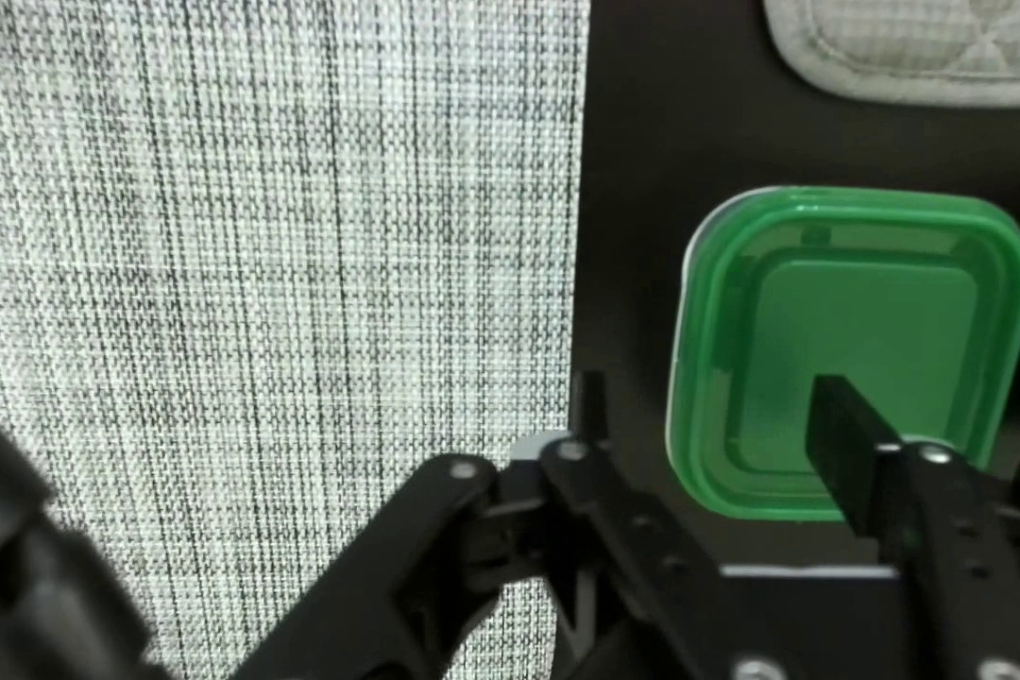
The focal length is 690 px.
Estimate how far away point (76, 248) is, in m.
0.19
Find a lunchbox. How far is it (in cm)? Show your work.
Location: (692, 269)
Opposite edges: (673, 343), (1016, 371)
Apparent span = √((1016 - 673)² + (371 - 343)²) = 344 px
Physical span ≈ 8.8 cm
Distance from the camera = focal length × physical span / apparent span = 690 × 8.8 / 344 = 17.7 cm
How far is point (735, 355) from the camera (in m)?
0.17
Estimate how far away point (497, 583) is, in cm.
11.8
